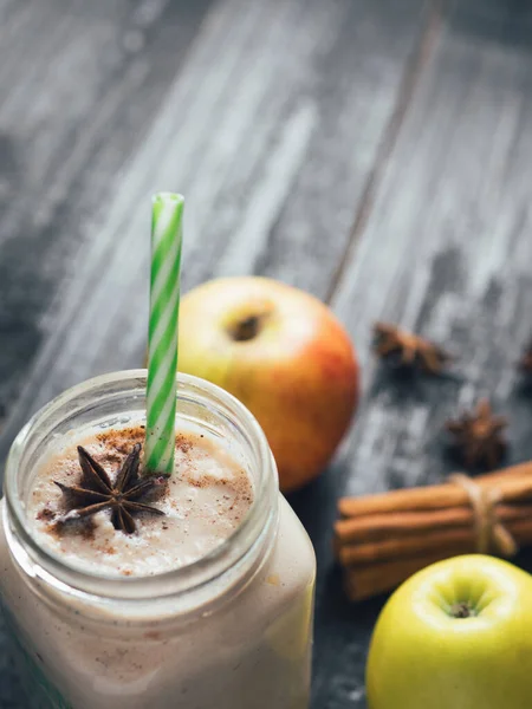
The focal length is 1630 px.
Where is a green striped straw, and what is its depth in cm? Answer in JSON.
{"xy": [162, 332], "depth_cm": 42.9}
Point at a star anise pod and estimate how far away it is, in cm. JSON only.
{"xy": [112, 492], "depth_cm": 44.5}
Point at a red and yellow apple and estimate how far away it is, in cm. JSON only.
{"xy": [276, 364], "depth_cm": 56.6}
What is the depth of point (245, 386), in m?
0.562
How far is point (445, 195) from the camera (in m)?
0.724
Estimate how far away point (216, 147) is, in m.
0.737
